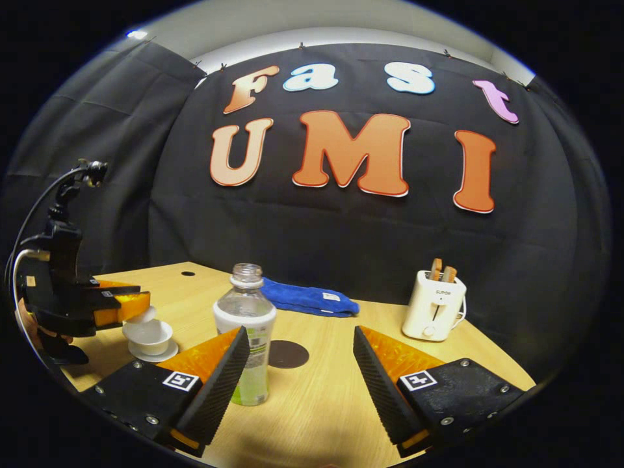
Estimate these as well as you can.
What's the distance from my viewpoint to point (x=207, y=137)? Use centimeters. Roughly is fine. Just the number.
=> 73
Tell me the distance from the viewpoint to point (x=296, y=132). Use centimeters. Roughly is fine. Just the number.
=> 63
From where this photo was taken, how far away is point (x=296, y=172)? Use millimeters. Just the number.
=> 633
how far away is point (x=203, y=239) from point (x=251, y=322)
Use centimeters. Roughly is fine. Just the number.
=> 71
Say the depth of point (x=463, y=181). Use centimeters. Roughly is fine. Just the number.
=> 48
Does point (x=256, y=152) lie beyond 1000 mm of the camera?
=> no
